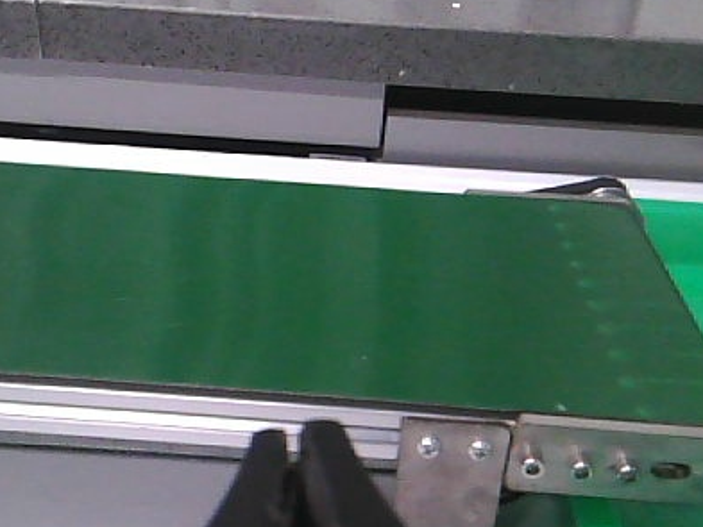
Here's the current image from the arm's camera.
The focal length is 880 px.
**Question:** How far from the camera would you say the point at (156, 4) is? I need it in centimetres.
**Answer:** around 53.3 centimetres

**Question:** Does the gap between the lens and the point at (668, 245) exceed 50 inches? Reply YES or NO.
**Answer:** NO

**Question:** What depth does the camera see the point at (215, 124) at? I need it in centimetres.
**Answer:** around 58.1 centimetres

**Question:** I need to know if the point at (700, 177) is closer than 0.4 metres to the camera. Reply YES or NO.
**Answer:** NO

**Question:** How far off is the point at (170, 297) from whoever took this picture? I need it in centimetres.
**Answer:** around 31.2 centimetres

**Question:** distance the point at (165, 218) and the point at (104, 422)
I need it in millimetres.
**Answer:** around 108 millimetres

